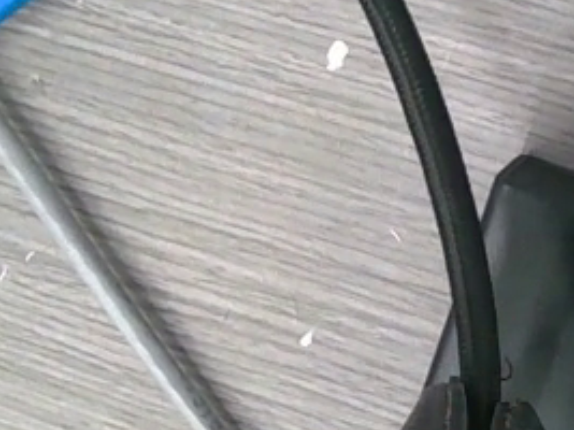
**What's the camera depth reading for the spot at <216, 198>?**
From the viewpoint of this photo, the spot at <216, 198> is 0.211 meters away.

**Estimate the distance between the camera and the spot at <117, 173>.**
Relative to the camera, the spot at <117, 173> sits at a depth of 0.220 meters.

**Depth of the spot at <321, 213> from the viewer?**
In this image, the depth of the spot at <321, 213> is roughly 0.201 meters.

